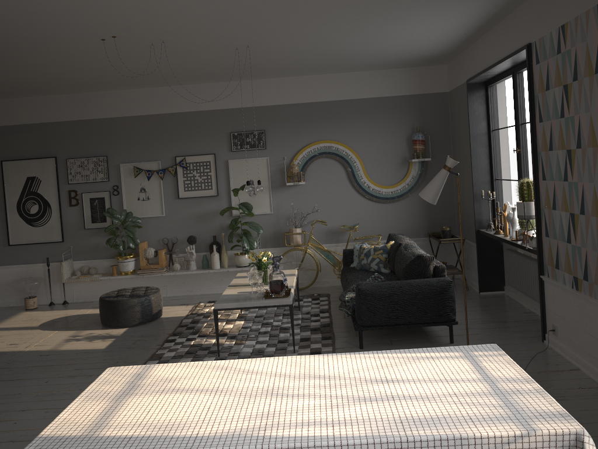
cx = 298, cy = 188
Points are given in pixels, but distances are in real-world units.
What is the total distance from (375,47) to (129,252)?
4473mm

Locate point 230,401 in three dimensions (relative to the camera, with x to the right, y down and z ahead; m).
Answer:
(-0.27, 0.83, 2.02)

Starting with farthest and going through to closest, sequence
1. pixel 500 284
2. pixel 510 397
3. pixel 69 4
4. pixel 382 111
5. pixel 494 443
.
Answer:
pixel 382 111, pixel 500 284, pixel 69 4, pixel 510 397, pixel 494 443

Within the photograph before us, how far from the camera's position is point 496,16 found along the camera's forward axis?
4.92 meters

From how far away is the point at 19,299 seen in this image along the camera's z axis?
7.55 meters

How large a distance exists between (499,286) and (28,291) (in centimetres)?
626

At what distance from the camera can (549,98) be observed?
4.20 m

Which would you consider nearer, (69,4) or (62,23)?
(69,4)

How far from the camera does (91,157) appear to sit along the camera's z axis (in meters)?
7.41

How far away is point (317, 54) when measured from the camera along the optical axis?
6.01m

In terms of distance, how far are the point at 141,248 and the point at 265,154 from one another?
2177 mm

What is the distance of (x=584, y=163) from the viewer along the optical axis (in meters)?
3.73

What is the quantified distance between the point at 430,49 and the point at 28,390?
5419mm

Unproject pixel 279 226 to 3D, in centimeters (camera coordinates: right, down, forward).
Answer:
(-28, 53, 739)

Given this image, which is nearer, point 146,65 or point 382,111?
point 146,65

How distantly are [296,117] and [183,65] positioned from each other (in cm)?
188

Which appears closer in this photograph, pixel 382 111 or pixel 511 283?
pixel 511 283

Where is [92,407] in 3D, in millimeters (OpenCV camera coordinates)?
(-822, 870, 2058)

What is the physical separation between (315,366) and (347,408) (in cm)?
44

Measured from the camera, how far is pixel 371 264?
20.1 ft

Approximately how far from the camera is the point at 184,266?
7.35 m

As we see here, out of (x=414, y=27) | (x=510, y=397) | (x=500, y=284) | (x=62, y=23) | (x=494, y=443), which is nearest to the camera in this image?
(x=494, y=443)

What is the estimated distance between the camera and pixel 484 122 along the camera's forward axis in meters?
6.27
